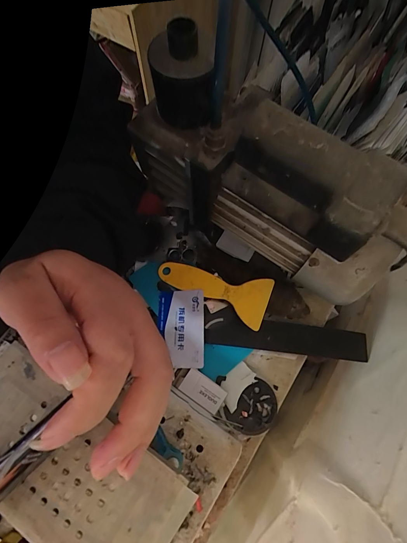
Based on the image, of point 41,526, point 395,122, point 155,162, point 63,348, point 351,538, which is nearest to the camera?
point 63,348

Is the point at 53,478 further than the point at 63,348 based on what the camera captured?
Yes

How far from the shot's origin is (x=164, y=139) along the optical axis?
273 mm

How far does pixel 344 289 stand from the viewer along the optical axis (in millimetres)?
261

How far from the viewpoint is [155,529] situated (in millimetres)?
186

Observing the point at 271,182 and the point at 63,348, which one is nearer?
the point at 63,348

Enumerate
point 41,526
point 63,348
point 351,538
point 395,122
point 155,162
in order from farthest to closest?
point 395,122 > point 155,162 > point 351,538 > point 41,526 > point 63,348

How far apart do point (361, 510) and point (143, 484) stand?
0.171 meters

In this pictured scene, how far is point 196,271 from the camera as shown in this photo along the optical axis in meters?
0.350

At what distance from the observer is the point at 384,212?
20.6 centimetres

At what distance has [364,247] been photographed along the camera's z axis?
24.2 cm

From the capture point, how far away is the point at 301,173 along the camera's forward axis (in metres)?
0.220

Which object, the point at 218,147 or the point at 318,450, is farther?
the point at 318,450

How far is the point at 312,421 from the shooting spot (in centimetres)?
37.0

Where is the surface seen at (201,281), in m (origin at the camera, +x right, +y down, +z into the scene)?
(-0.002, 0.012, 0.344)

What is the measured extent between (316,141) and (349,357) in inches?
9.71

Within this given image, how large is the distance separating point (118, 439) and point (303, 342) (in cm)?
25.3

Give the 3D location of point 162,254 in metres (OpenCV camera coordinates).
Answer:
(-0.051, -0.022, 0.367)

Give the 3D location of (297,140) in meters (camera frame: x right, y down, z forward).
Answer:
(0.069, -0.096, 0.217)

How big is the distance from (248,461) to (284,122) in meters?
0.326

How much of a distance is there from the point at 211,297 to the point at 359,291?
151 millimetres

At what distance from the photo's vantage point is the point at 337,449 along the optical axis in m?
0.299

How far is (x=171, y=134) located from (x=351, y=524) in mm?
354
